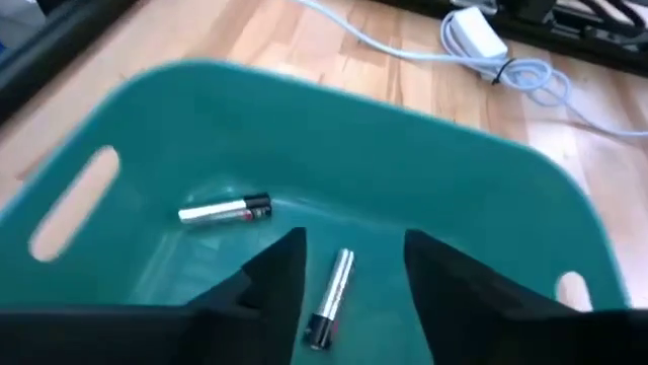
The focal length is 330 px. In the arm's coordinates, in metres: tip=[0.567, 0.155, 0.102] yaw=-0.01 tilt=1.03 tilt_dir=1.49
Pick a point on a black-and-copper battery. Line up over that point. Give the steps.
Black-and-copper battery: at (318, 335)
Going straight down, the gripper lands at: (334, 306)
Error right in the picture ≈ -0.007 m
Error up in the picture ≈ -0.013 m
Picture right, in the arm's axes = (cos(yaw), sin(yaw)) = (cos(-0.01), sin(-0.01)) = (1.000, -0.010)
Picture up, in the arm's axes = (-sin(yaw), cos(yaw)) = (0.010, 1.000)
Move = error right * picture right + error up * picture up = -0.007 * (1.000, -0.010) + (-0.013) * (0.010, 1.000) = (-0.007, -0.013) m
Goal = tip + move = (0.567, 0.155) + (-0.007, -0.013) = (0.560, 0.142) m
Distance to move = sqrt((-0.007)^2 + (-0.013)^2) = 0.015 m
Lined up to begin with (within 0.02 m)? 0.015 < 0.02, so yes
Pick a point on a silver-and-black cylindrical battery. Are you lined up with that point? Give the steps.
Silver-and-black cylindrical battery: at (250, 208)
Going straight down, the gripper lands at: (334, 306)
Error right in the picture ≈ -0.045 m
Error up in the picture ≈ 0.047 m
Picture right, in the arm's axes = (cos(yaw), sin(yaw)) = (cos(-0.01), sin(-0.01)) = (1.000, -0.010)
Picture up, in the arm's axes = (-sin(yaw), cos(yaw)) = (0.010, 1.000)
Move = error right * picture right + error up * picture up = -0.045 * (1.000, -0.010) + 0.047 * (0.010, 1.000) = (-0.045, 0.047) m
Goal = tip + move = (0.567, 0.155) + (-0.045, 0.047) = (0.522, 0.202) m
Distance to move = sqrt((-0.045)^2 + 0.047^2) = 0.065 m
Lined up (within 0.02 m)? 0.065 >= 0.02, so no
